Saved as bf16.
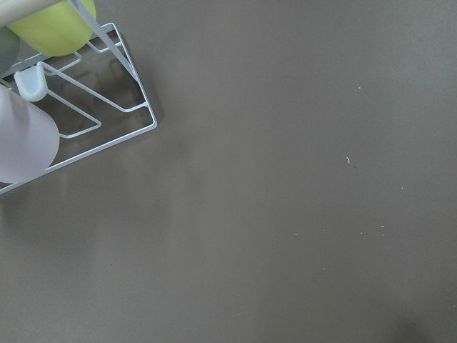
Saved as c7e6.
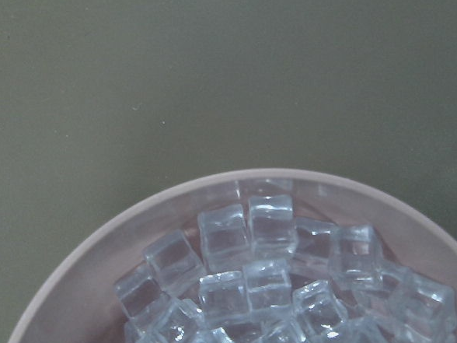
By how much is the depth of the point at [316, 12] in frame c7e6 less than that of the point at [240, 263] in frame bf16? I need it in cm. 14.2 cm
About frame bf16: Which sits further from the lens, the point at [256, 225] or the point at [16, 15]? the point at [256, 225]
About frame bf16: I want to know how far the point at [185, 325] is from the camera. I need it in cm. 37.4 cm
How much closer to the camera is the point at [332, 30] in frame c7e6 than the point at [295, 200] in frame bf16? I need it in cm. 14.6 cm
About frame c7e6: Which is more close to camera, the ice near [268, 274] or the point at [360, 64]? the ice near [268, 274]
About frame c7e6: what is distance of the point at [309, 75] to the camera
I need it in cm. 23.3 cm
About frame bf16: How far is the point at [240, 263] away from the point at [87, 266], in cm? 17.5 cm
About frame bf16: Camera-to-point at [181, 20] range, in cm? 39.5 cm
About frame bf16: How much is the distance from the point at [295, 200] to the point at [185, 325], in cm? 18.8 cm
